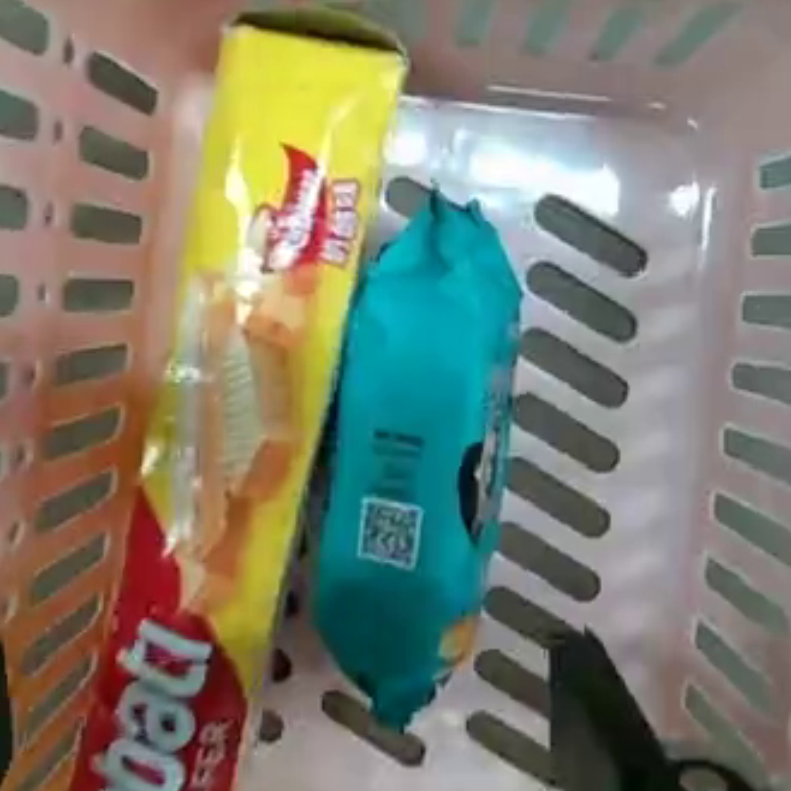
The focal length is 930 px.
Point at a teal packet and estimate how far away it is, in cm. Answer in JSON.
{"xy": [433, 337], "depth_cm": 20.9}
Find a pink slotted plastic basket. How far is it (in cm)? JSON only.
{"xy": [744, 6], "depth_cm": 18.7}
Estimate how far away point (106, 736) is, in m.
0.172
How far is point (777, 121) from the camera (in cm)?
21.7
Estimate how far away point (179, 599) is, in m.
0.168
